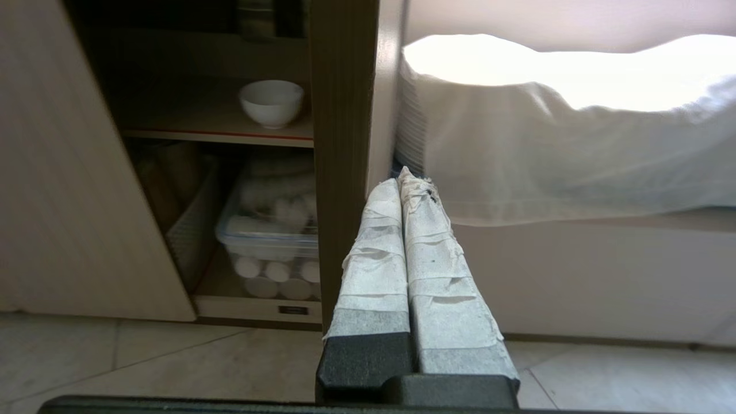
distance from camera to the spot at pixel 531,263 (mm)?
745 millimetres
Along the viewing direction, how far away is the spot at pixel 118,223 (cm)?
67.2 centimetres
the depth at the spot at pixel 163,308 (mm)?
852 millimetres
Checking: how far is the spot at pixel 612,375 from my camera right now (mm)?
887 millimetres
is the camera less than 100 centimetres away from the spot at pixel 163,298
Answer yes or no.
yes
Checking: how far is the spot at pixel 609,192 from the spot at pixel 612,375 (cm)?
50.4 centimetres
